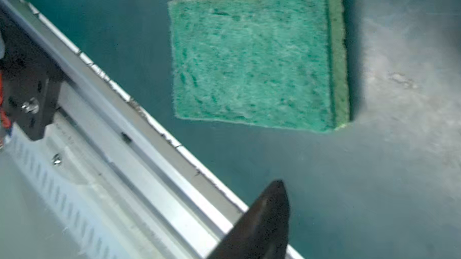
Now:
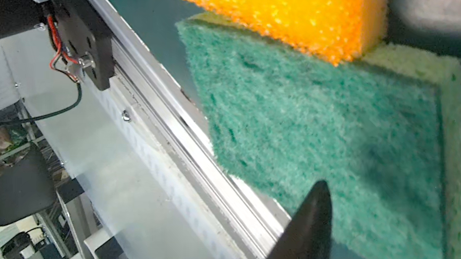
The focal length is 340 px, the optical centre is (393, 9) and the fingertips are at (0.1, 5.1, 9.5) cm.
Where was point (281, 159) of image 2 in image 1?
[232, 80]
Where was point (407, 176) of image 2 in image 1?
[311, 45]
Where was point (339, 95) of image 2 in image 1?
[276, 11]
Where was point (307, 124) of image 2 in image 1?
[255, 41]
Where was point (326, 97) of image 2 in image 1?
[269, 16]
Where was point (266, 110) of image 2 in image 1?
[227, 44]
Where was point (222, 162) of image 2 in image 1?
[181, 109]
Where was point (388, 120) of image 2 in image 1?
[302, 15]
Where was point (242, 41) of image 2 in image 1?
out of view
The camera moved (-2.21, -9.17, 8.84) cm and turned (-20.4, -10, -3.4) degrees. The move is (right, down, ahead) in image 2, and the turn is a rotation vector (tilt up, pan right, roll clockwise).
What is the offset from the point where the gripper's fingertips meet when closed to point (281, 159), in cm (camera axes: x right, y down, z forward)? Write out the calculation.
In image 1: (232, 80)
Lens distortion: small
Without the rotation = (232, 80) rotated by (20.4, 10, 3.4) degrees = (301, -51)
Disparity in y = -51 - 159 = -210 px
Pixels from centre = -51 - 9 = -60 px
Depth = (focal length · move down - pixels from centre · move ahead) / disparity = (340 · (-9.17) - (-60) · 8.84) / (-210) = (-3117.8 - (-530.4)) / (-210) = -2587.4 / (-210) = 12.3 cm
Right of the camera ≈ -4.1 cm
Down from the camera ≈ 5.1 cm
From the fingertips = (right, down, depth) - fingertips = (-4.1, 5.1, 12.3) - (0.1, 5.1, 9.5) = (-4.2, 0.0, 2.8) cm
Between the fingers? no
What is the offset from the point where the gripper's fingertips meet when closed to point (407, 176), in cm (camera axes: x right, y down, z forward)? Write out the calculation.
In image 1: (311, 45)
Lens distortion: small
Without the rotation = (311, 45) rotated by (20.4, 10, 3.4) degrees = (373, -81)
Disparity in y = -81 - 176 = -257 px
Pixels from centre = -81 - 9 = -90 px
Depth = (focal length · move down - pixels from centre · move ahead) / disparity = (340 · (-9.17) - (-90) · 8.84) / (-257) = (-3117.8 - (-795.6)) / (-257) = -2322.2 / (-257) = 9.0 cm
Right of the camera ≈ 0.4 cm
Down from the camera ≈ 4.1 cm
From the fingertips = (right, down, depth) - fingertips = (0.4, 4.1, 9.0) - (0.1, 5.1, 9.5) = (0.3, -1.0, -0.5) cm
Between the fingers? maybe
